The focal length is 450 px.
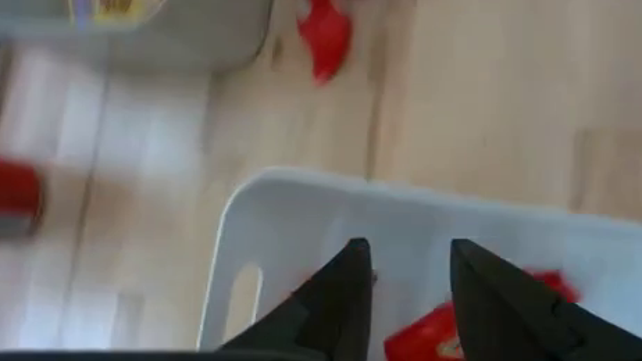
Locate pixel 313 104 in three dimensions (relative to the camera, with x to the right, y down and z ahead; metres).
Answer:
(-0.004, -0.044, 0.265)

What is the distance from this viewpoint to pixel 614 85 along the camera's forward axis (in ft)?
0.639

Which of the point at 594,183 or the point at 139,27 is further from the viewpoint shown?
the point at 139,27

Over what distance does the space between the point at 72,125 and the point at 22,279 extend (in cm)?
11.9

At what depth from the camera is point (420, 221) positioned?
223 mm

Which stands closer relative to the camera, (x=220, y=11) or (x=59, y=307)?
(x=220, y=11)

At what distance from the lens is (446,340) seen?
0.195m

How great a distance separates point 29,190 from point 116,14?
0.461ft

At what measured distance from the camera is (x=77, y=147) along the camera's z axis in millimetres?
348

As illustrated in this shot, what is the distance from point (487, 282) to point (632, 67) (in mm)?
176

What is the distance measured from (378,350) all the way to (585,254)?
106 millimetres

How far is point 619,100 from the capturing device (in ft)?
0.635

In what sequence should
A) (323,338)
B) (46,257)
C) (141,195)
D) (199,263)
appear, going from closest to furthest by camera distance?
(323,338), (199,263), (141,195), (46,257)

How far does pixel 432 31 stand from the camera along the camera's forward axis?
23.8 cm

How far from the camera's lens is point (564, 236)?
0.640ft

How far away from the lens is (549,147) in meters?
0.205

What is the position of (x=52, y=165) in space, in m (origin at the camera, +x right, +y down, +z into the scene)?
(-0.199, -0.011, 0.358)
